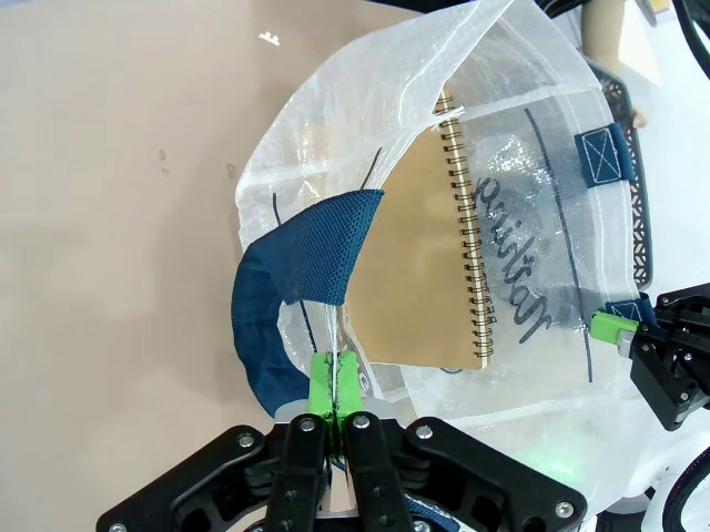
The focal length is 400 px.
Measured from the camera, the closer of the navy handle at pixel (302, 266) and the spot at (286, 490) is the spot at (286, 490).
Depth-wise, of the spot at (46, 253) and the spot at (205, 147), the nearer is the spot at (46, 253).
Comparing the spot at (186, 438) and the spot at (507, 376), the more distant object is the spot at (186, 438).
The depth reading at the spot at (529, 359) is 24.3 centimetres.
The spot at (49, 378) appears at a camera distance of 23.7 centimetres.
